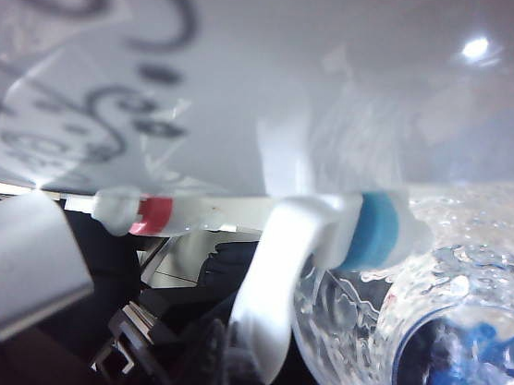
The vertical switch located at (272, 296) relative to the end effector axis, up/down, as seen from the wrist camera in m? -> up by 0.007 m
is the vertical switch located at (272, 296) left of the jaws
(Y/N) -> N
